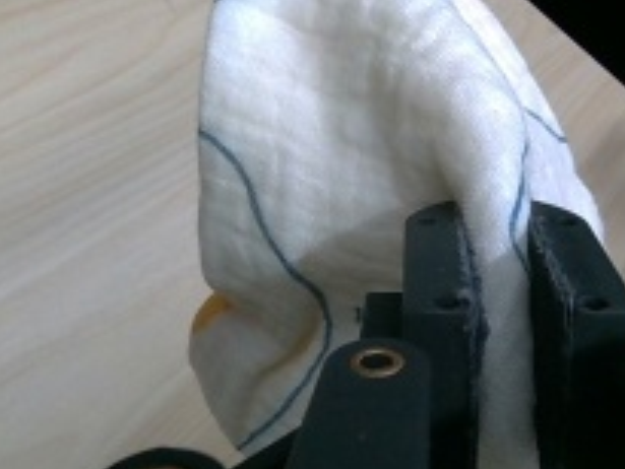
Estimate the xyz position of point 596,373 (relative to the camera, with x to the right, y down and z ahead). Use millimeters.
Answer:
(33, 16, 73)

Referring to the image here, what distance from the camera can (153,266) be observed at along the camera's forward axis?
281 mm

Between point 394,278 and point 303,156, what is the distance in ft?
0.085

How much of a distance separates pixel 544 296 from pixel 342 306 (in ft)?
0.147

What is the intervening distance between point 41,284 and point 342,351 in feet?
0.711

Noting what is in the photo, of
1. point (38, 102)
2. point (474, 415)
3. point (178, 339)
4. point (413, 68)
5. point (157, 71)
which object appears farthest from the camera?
point (157, 71)

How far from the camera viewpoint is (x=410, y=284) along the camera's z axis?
8.2cm

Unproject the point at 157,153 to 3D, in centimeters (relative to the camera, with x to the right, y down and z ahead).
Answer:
(-6.7, -3.6, 31.0)

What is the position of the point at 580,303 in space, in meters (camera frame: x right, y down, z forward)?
(0.031, 0.008, 0.073)

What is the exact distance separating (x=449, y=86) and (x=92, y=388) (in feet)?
0.645

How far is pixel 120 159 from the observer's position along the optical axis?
30.3 cm

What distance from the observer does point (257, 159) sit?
115 millimetres

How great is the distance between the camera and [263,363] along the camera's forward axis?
137mm

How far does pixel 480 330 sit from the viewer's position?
0.289 ft

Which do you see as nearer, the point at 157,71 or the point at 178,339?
the point at 178,339

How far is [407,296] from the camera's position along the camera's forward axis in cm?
8.0

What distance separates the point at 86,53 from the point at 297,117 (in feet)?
0.800

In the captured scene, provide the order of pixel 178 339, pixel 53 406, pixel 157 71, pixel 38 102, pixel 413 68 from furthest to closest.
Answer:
1. pixel 157 71
2. pixel 38 102
3. pixel 178 339
4. pixel 53 406
5. pixel 413 68

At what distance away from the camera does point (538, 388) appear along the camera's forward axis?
0.085 metres

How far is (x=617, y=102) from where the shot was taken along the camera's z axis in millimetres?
446

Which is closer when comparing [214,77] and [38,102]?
[214,77]

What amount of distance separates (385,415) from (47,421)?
0.678 ft
